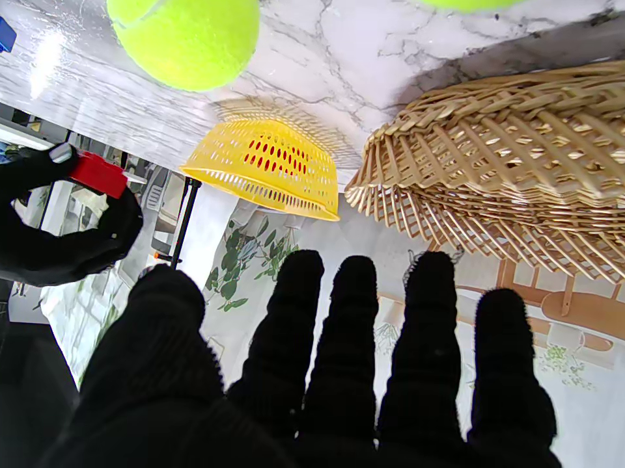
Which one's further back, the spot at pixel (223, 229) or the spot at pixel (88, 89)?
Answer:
Looking at the spot at pixel (223, 229) and the spot at pixel (88, 89), the one further back is the spot at pixel (223, 229).
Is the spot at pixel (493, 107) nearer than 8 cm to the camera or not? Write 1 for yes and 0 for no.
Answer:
0
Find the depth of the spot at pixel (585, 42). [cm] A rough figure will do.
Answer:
Along the camera's viewing axis, the spot at pixel (585, 42) is 15 cm out.
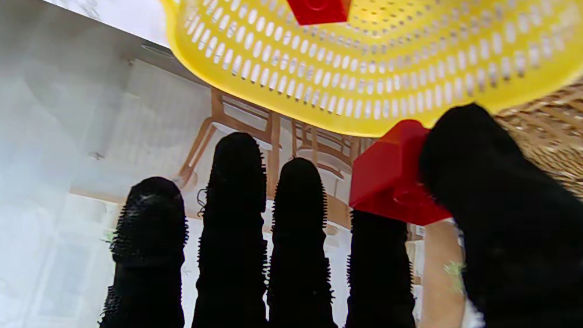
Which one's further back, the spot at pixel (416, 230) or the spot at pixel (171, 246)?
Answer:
Looking at the spot at pixel (416, 230) and the spot at pixel (171, 246), the one further back is the spot at pixel (416, 230).
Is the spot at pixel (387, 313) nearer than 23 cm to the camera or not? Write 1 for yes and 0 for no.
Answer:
1
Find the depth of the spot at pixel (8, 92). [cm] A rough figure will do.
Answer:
Along the camera's viewing axis, the spot at pixel (8, 92) is 44 cm out.
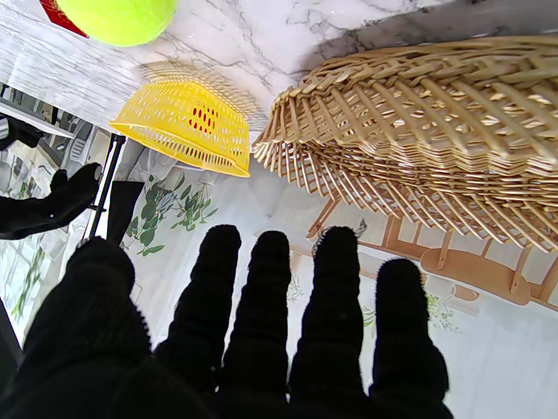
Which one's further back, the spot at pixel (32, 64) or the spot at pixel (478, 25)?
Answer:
Looking at the spot at pixel (32, 64) and the spot at pixel (478, 25), the one further back is the spot at pixel (32, 64).
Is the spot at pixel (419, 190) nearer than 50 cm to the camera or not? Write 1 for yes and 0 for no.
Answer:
1
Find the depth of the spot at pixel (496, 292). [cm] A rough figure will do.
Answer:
Along the camera's viewing axis, the spot at pixel (496, 292) is 60 cm out.
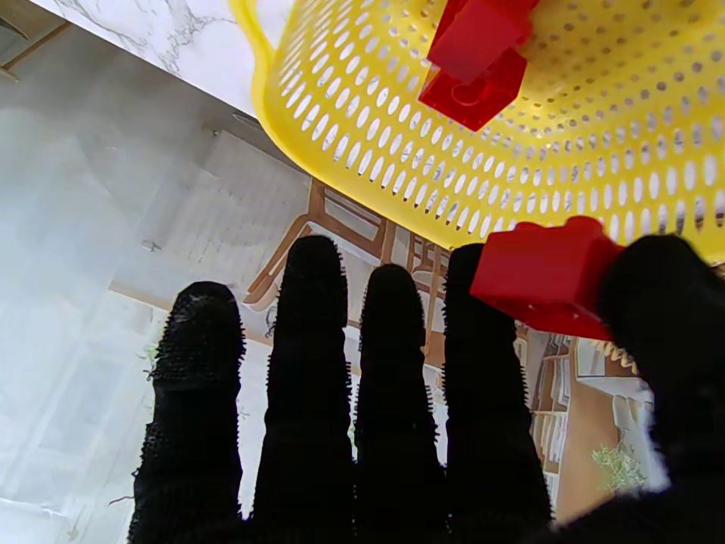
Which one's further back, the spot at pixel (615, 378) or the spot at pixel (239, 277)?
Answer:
Looking at the spot at pixel (615, 378) and the spot at pixel (239, 277), the one further back is the spot at pixel (615, 378).
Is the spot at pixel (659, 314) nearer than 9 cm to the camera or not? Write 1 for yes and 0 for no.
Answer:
1
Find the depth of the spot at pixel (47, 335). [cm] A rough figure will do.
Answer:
Along the camera's viewing axis, the spot at pixel (47, 335) is 43 cm out.
